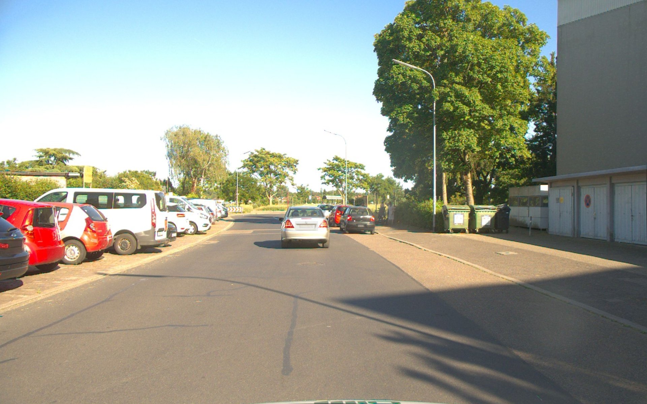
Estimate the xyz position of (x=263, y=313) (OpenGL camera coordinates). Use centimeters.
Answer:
(-92, -152, -758)

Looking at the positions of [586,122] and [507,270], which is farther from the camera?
[586,122]

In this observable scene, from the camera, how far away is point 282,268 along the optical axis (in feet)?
42.8

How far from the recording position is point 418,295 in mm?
9332

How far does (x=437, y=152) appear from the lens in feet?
107

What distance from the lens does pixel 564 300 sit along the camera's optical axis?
9.19 metres

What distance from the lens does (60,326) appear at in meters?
6.96

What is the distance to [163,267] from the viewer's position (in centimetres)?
1368

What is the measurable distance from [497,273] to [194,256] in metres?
8.75

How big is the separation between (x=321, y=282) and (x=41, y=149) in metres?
42.4

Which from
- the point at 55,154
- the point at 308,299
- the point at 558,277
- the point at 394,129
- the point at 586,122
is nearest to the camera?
the point at 308,299

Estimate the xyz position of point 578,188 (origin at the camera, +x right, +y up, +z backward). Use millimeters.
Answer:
(11629, 478, -25316)

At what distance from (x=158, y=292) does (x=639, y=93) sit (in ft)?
116

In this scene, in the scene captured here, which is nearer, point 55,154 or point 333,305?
point 333,305

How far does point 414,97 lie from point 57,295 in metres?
26.6

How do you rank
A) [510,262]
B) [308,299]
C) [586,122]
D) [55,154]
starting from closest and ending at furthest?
[308,299]
[510,262]
[586,122]
[55,154]

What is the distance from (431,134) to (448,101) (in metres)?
6.67

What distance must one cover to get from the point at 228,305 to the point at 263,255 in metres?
8.32

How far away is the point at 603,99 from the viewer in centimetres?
3704

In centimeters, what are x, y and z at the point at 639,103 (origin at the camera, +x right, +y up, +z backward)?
(1998, 586, -3502)

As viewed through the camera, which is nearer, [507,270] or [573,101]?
[507,270]

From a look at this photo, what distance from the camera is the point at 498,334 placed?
6.55 metres

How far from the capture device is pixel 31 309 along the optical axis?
317 inches
